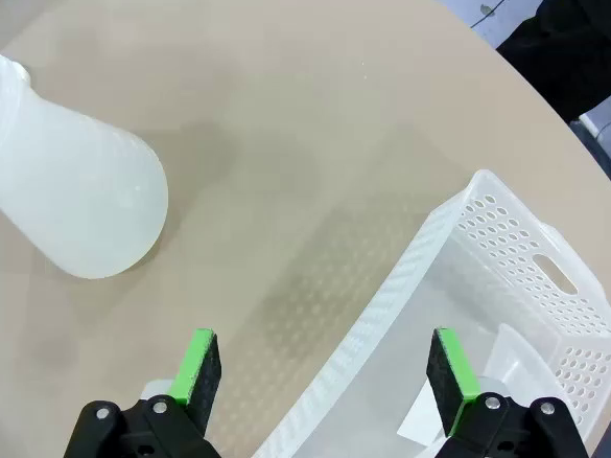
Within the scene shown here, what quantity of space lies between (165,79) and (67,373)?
0.237 m

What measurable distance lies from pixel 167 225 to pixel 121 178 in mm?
73

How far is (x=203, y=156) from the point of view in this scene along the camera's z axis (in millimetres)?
265

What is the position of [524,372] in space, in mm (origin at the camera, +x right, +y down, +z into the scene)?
(196, 129, 283)

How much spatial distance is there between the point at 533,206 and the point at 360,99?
7.32 inches

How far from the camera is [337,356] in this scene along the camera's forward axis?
239mm

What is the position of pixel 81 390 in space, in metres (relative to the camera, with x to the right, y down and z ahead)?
(-0.167, 0.119, 0.229)

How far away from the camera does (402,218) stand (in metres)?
0.282

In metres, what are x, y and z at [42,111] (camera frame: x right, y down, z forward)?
(-0.105, -0.047, 0.120)

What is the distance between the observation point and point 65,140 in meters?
0.135

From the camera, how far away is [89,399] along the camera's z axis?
229mm

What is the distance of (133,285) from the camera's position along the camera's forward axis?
0.806 ft

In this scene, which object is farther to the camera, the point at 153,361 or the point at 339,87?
the point at 339,87

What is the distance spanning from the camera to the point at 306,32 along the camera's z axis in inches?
11.41

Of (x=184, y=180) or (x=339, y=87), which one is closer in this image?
(x=184, y=180)

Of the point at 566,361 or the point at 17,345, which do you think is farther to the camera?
the point at 566,361

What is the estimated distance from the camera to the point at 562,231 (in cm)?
30.8

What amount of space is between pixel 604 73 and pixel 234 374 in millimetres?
896

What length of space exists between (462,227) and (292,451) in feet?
0.671

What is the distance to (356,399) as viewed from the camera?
0.850ft

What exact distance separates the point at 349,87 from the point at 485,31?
1.597 metres
